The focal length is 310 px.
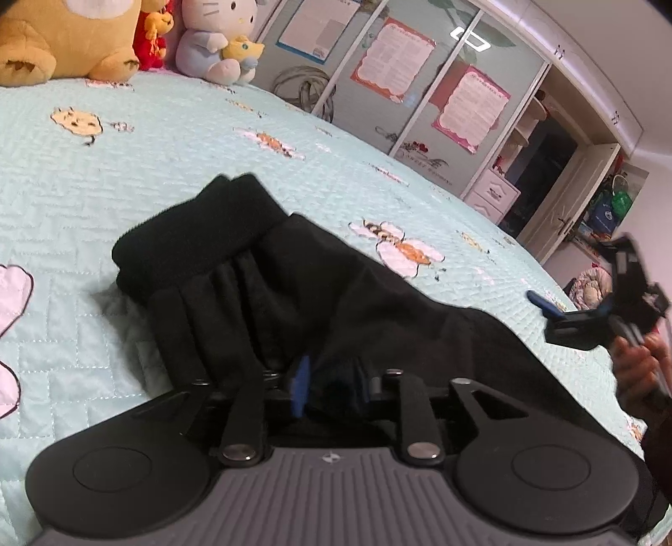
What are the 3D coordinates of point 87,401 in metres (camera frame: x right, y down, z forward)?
(-0.097, 0.046, 0.090)

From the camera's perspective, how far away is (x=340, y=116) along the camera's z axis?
2167 mm

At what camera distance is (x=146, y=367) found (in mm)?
118

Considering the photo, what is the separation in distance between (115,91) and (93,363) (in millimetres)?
595

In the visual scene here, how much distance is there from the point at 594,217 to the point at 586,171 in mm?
497

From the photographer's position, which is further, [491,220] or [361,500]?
[491,220]

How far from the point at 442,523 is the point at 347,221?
0.38 meters

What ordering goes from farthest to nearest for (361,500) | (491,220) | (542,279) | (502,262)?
(491,220), (542,279), (502,262), (361,500)

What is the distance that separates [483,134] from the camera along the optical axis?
205.4 centimetres

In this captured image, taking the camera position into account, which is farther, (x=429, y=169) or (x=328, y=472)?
(x=429, y=169)

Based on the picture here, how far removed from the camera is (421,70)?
1887 millimetres

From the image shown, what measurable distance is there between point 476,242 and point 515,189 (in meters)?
1.95

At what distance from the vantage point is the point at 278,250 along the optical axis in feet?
0.53

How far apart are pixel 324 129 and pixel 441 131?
4.853ft

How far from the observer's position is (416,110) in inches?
80.84

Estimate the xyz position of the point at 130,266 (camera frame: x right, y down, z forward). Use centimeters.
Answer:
(-9.2, -0.9, 12.3)

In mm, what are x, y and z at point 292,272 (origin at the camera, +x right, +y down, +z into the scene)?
(-20, -7, 163)

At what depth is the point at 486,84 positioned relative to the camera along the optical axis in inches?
72.53

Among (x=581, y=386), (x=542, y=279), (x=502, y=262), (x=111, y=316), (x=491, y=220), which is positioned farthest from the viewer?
(x=491, y=220)

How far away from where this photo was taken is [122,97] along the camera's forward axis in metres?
0.40

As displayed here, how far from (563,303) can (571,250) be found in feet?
6.83

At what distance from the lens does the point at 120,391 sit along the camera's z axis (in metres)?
0.10

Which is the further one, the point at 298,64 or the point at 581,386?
the point at 298,64
